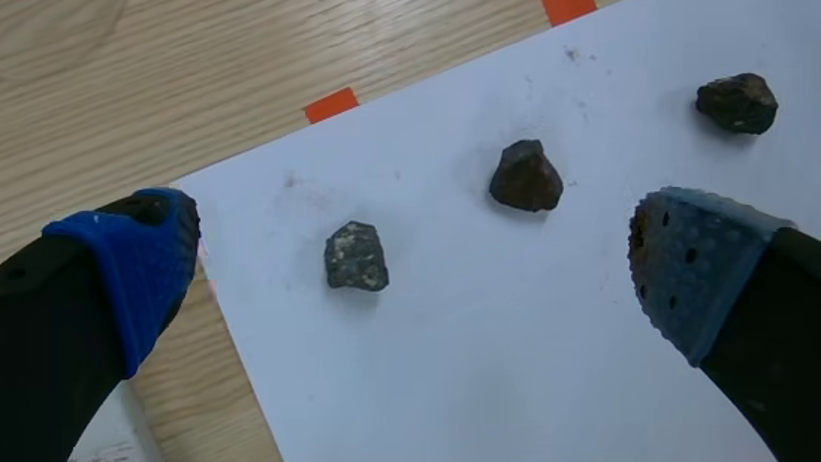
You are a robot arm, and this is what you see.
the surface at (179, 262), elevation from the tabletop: 4.4 in.
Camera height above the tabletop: 8.7 in.
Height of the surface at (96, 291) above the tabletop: 5.2 in.
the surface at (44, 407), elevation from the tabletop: 5.5 in.
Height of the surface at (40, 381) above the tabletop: 5.6 in.
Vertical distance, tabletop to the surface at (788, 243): 5.8 in.
